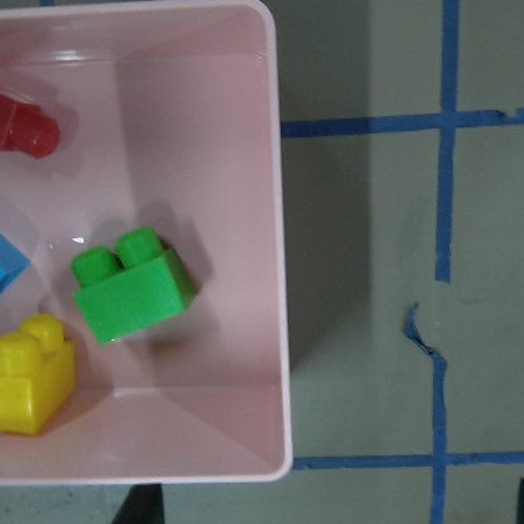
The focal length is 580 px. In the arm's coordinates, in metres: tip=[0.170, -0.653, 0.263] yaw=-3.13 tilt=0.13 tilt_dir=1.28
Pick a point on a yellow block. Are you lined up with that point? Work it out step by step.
Yellow block: pixel (30, 379)
Where the gripper would land: (325, 279)
Gap right in the picture ≈ -0.182 m
Gap up in the picture ≈ -0.042 m
Picture right, in the arm's axes = (cos(yaw), sin(yaw)) = (cos(-3.13), sin(-3.13)) = (-1.000, -0.012)
Picture up, in the arm's axes = (-sin(yaw), cos(yaw)) = (0.012, -1.000)
Move = gap right · picture right + gap up · picture up = -0.182 · (-1.000, -0.012) + (-0.042) · (0.012, -1.000) = (0.181, 0.044) m
New position = tip + move = (0.170, -0.653) + (0.181, 0.044) = (0.351, -0.609) m
Distance to move = √(0.181² + 0.044²) = 0.186 m
Lined up (within 0.02 m)? 0.186 ≥ 0.02, so no
